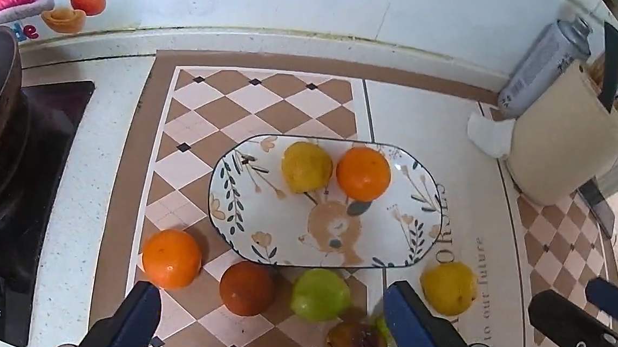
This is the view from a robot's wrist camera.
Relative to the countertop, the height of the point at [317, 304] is 1.9 inches.
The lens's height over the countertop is 14.2 inches.
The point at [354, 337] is 2.2 inches above the countertop.
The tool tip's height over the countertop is 9.0 inches.
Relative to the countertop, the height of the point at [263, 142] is 0.9 inches.
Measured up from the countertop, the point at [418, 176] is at 0.9 inches.
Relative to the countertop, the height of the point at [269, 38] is 1.4 inches.
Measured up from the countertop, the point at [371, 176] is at 2.1 inches.
